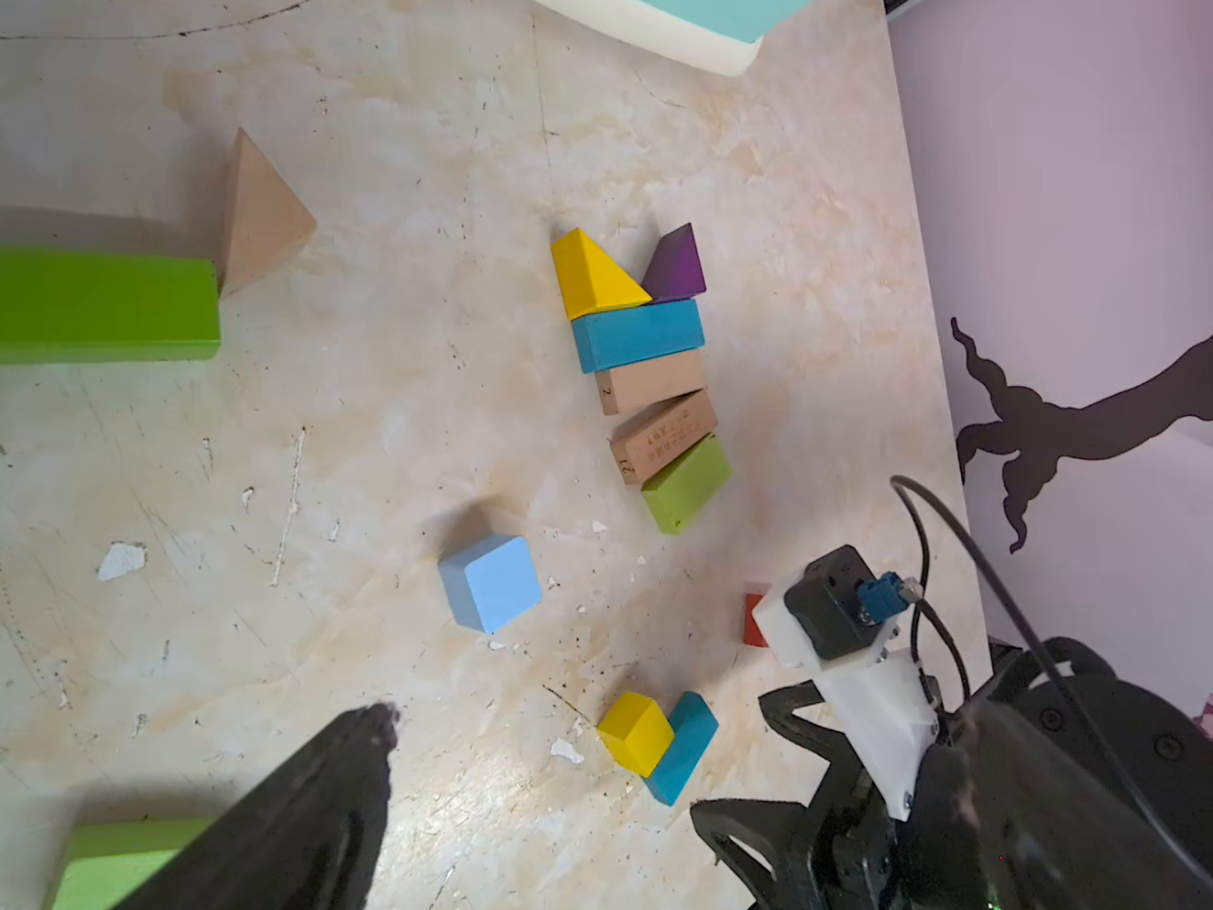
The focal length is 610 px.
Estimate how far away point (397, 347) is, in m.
0.282
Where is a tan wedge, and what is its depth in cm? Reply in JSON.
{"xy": [261, 216], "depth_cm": 22.7}
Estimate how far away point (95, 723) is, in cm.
20.0
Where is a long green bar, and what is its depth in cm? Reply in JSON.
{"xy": [89, 302], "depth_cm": 19.1}
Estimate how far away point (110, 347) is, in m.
0.194
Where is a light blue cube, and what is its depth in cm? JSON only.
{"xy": [491, 582], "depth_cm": 26.6}
